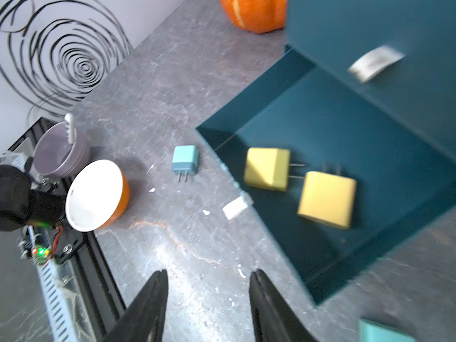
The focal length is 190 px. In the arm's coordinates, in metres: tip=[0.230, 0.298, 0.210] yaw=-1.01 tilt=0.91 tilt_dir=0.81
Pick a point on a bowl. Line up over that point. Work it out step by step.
Bowl: pixel (98, 195)
Spot straight below the gripper: (251, 266)
Gap right in the image ≈ -0.281 m
Gap up in the image ≈ 0.113 m
Image right, in the arm's axes = (cos(yaw), sin(yaw)) = (cos(-1.01), sin(-1.01)) = (0.532, -0.847)
Image up, in the arm's axes = (-sin(yaw), cos(yaw)) = (0.847, 0.532)
Move = gap right · image right + gap up · image up = -0.281 · (0.532, -0.847) + 0.113 · (0.847, 0.532) = (-0.054, 0.298) m
Goal = tip + move = (0.230, 0.298) + (-0.054, 0.298) = (0.176, 0.596) m
Length of the move = √((-0.054)² + 0.298²) = 0.303 m
Lined up before the move (within 0.02 m)? 0.303 ≥ 0.02, so no
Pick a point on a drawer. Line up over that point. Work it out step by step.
Drawer: pixel (431, 90)
Spot straight below the gripper: (251, 266)
Gap right in the image ≈ 0.129 m
Gap up in the image ≈ 0.094 m
Image right, in the arm's axes = (cos(yaw), sin(yaw)) = (cos(-1.01), sin(-1.01)) = (0.532, -0.847)
Image up, in the arm's axes = (-sin(yaw), cos(yaw)) = (0.847, 0.532)
Move = gap right · image right + gap up · image up = 0.129 · (0.532, -0.847) + 0.094 · (0.847, 0.532) = (0.148, -0.059) m
Goal = tip + move = (0.230, 0.298) + (0.148, -0.059) = (0.378, 0.239) m
Length of the move = √(0.148² + (-0.059)²) = 0.159 m
Lined up before the move (within 0.02 m)? 0.159 ≥ 0.02, so no
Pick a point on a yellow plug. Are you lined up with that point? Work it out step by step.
Yellow plug: pixel (326, 204)
Spot straight below the gripper: (251, 266)
Gap right in the image ≈ 0.083 m
Gap up in the image ≈ 0.054 m
Image right, in the arm's axes = (cos(yaw), sin(yaw)) = (cos(-1.01), sin(-1.01)) = (0.532, -0.847)
Image up, in the arm's axes = (-sin(yaw), cos(yaw)) = (0.847, 0.532)
Move = gap right · image right + gap up · image up = 0.083 · (0.532, -0.847) + 0.054 · (0.847, 0.532) = (0.090, -0.042) m
Goal = tip + move = (0.230, 0.298) + (0.090, -0.042) = (0.320, 0.256) m
Length of the move = √(0.090² + (-0.042)²) = 0.099 m
Lined up (within 0.02 m)? 0.099 ≥ 0.02, so no
